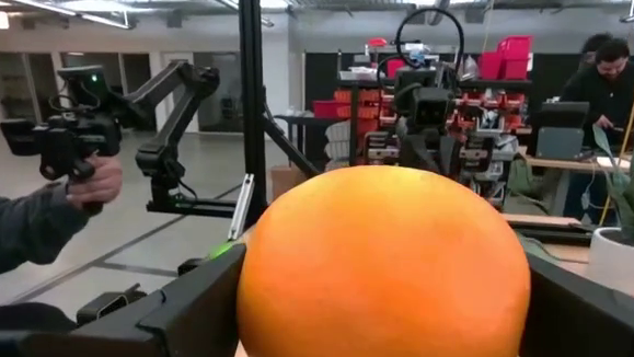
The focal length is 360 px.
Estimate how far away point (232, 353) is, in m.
0.091
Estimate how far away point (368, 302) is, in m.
0.068
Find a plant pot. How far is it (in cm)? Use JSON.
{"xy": [629, 267], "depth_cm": 51.7}
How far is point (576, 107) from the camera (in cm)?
192.4
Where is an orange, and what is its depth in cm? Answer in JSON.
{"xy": [384, 286], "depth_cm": 6.9}
